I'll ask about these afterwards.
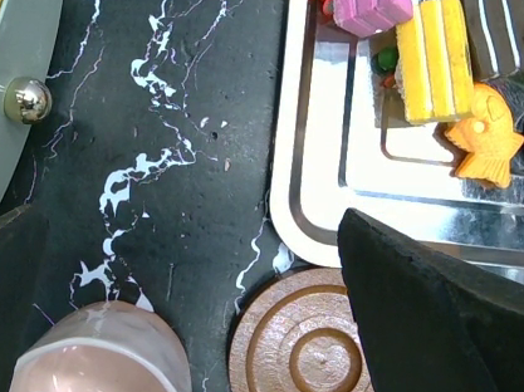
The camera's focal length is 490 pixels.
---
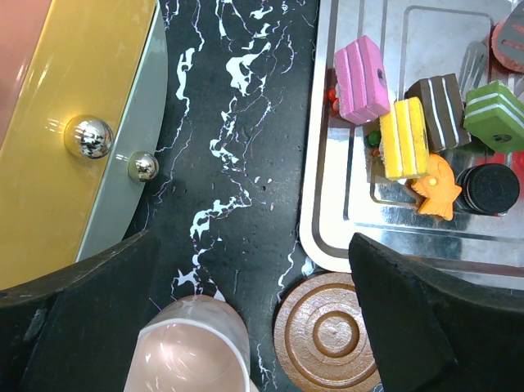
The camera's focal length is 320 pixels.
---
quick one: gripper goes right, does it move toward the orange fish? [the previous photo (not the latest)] yes
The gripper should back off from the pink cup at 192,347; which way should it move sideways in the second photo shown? right
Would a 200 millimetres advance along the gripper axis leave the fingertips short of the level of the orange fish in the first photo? no
